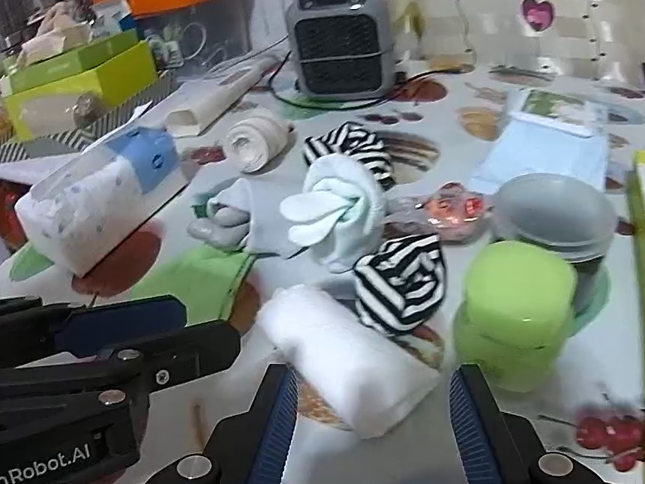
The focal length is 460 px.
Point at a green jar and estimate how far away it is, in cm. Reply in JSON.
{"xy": [515, 312], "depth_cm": 18.2}
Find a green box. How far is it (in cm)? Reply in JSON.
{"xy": [91, 54], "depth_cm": 55.3}
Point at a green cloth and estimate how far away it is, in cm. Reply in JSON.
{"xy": [203, 278], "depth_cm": 29.6}
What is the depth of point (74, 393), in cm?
9.4
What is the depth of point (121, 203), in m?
0.34
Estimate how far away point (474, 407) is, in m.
0.10
